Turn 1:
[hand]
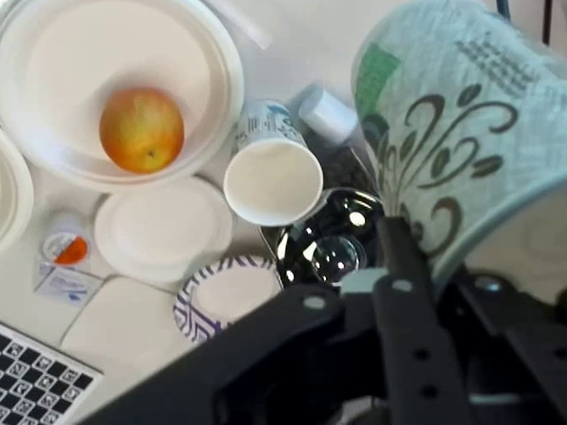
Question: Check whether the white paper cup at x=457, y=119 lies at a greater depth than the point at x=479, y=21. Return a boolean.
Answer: False

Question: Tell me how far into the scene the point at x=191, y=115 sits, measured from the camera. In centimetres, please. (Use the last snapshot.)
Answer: 62.6 centimetres.

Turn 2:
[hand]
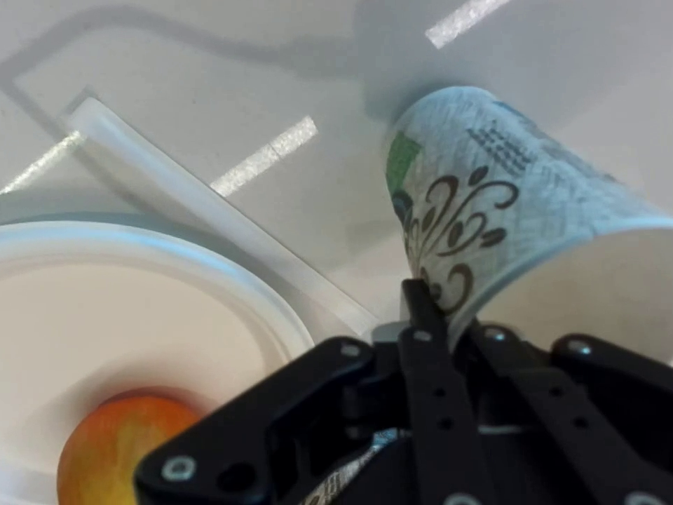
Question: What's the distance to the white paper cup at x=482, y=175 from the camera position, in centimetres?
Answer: 14.9 centimetres.

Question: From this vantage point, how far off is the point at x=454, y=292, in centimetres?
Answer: 13.4 centimetres.

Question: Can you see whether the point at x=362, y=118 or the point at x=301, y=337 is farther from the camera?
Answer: The point at x=301, y=337.

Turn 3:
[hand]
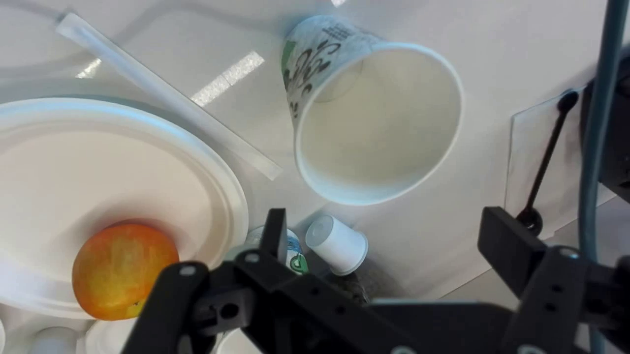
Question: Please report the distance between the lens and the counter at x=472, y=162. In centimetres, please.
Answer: 37.2 centimetres.

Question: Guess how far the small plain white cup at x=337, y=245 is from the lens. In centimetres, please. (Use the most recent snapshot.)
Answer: 34.7 centimetres.

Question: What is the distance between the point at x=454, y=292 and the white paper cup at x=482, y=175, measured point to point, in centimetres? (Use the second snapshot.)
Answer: 3.8 centimetres.

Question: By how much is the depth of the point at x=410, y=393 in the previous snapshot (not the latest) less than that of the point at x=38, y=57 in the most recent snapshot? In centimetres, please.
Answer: 11.8 centimetres.

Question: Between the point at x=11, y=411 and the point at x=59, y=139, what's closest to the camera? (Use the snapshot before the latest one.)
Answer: The point at x=59, y=139.

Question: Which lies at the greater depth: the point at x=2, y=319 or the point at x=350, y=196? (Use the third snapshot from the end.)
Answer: The point at x=2, y=319.

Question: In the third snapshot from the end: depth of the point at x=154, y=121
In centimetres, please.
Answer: 57.2 centimetres.

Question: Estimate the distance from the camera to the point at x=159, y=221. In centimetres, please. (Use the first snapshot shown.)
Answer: 69.2 centimetres.

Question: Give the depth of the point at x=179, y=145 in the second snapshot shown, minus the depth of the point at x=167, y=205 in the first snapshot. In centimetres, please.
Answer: -46.8 centimetres.

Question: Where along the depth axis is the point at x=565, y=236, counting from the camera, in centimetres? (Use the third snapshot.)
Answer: 50.3 centimetres.

